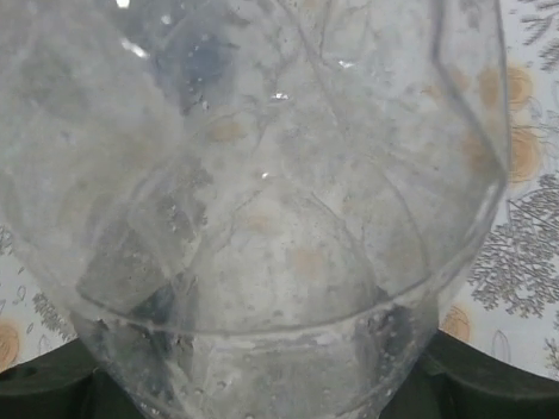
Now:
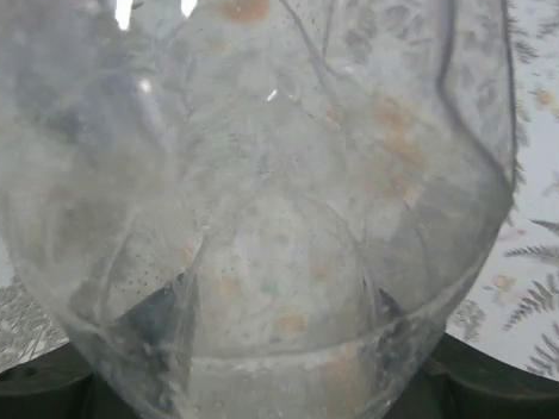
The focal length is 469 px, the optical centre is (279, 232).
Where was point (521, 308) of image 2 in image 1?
out of view
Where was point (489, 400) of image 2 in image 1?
on the gripper
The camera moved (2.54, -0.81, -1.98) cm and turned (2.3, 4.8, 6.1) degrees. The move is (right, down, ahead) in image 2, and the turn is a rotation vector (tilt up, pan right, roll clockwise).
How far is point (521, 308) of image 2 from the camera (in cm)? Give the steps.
In image 1: out of view, so can't triangulate
Depth by eye ≈ 26.4 cm
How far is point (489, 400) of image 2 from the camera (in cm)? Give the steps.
In image 1: it moves with the camera, so can't triangulate
Depth by eye ≈ 5.4 cm
